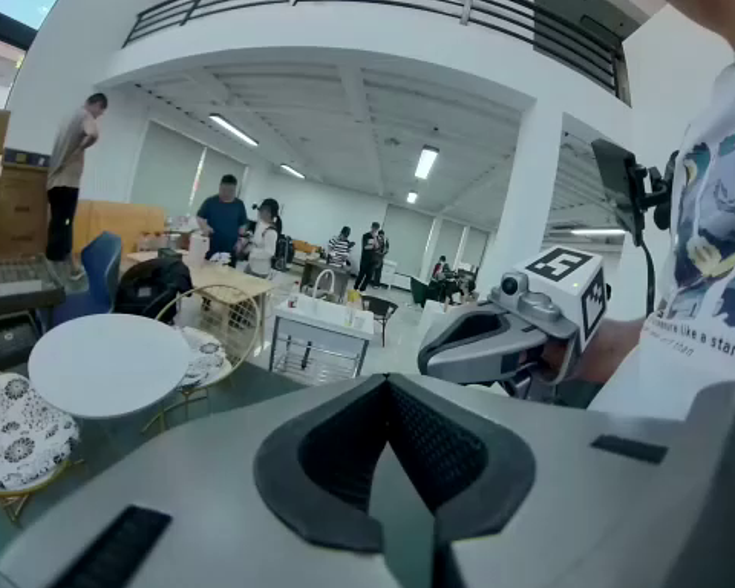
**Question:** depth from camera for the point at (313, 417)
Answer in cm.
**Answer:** 7.7 cm

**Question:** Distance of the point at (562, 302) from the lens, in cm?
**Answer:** 15.9 cm

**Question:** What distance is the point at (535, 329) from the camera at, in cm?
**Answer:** 17.0 cm

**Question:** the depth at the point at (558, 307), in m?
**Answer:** 0.164 m

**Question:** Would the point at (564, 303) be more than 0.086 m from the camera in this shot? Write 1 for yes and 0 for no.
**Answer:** 1

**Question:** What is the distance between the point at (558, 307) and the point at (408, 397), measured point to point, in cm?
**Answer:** 16.0 cm

